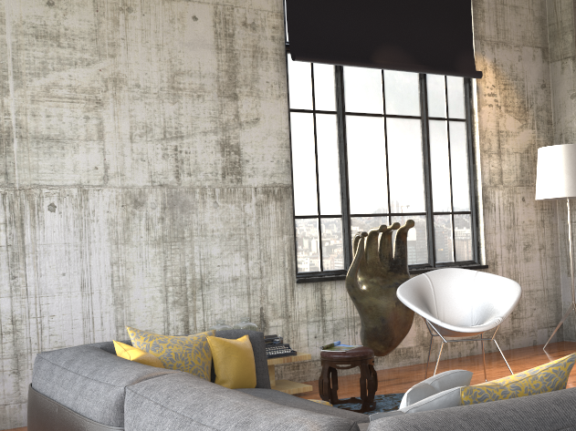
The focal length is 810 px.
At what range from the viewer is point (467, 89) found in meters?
9.09

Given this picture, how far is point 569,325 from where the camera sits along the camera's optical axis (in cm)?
954

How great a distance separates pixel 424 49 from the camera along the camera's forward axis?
8.62 metres

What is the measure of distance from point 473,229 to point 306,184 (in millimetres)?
2264

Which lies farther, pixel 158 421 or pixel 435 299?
pixel 435 299

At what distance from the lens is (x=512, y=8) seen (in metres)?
9.43

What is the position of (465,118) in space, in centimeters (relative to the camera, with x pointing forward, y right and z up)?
(908, 199, 110)

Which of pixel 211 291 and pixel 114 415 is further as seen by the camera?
pixel 211 291

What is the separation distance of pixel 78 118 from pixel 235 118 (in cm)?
146

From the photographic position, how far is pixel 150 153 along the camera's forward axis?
22.7 feet

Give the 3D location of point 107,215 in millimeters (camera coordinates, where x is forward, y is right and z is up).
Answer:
(6695, -1492, -1)

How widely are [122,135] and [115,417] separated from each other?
4.10 meters

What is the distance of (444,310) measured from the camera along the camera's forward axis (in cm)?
704

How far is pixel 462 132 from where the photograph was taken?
29.7 feet

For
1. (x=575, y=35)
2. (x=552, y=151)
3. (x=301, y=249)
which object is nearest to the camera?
(x=301, y=249)

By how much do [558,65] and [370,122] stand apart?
9.22 ft

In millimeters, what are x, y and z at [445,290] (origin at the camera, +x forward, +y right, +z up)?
(7071, 1377, -657)

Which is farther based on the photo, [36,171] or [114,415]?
[36,171]

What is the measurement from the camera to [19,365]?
246 inches

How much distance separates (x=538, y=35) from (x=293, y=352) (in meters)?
5.20

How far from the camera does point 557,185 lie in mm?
8635

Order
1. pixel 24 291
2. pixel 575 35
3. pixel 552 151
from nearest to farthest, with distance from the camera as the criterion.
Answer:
1. pixel 24 291
2. pixel 552 151
3. pixel 575 35

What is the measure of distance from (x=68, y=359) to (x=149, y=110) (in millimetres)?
3469
